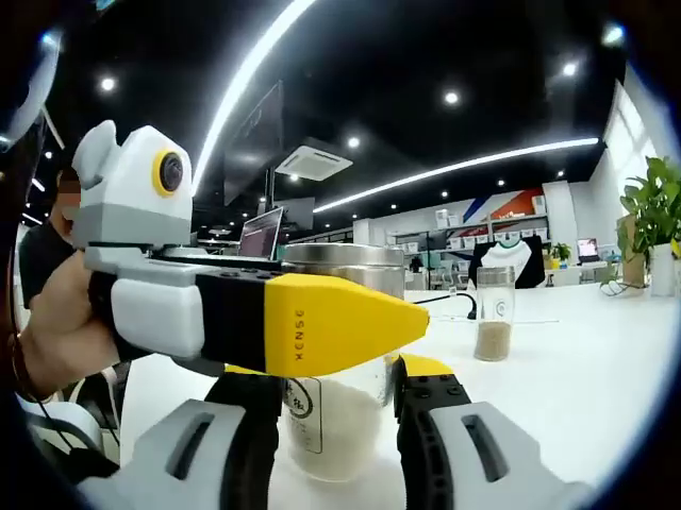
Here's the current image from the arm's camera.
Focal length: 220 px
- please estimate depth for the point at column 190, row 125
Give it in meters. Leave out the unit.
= 2.2
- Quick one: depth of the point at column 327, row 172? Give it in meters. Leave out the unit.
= 3.6
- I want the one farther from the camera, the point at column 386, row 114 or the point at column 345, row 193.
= point at column 345, row 193
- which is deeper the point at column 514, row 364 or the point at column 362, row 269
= point at column 514, row 364
